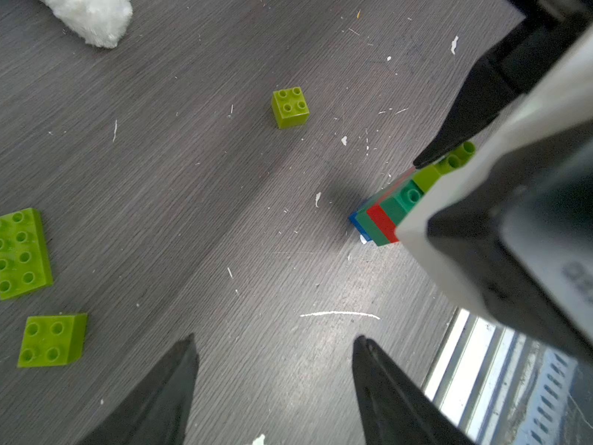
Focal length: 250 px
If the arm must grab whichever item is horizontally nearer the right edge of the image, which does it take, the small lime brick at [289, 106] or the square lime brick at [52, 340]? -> The small lime brick
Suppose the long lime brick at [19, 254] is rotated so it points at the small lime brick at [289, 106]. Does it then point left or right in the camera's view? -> Right
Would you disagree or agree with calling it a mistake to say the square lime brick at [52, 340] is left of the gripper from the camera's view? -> Disagree
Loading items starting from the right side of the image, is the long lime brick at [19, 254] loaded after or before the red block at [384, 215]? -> After
